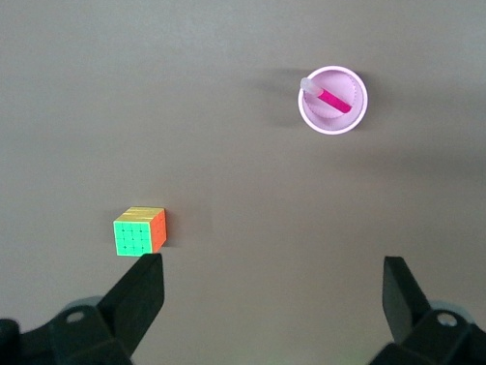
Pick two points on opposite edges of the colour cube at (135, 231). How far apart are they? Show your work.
Actual size ≈ 7.8 cm
Opposite edges: (114, 231), (165, 231)
Apparent size = 165 - 114 = 51 px
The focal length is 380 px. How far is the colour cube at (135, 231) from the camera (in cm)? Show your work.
Depth = focal length * actual size / apparent size = 380 * 7.8 / 51 = 58.1 cm
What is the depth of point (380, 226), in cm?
62.4
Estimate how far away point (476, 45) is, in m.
0.557
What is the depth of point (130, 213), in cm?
61.5
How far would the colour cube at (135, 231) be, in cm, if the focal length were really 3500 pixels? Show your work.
Depth = focal length * actual size / apparent size = 3500 * 7.8 / 51 = 535.3 cm
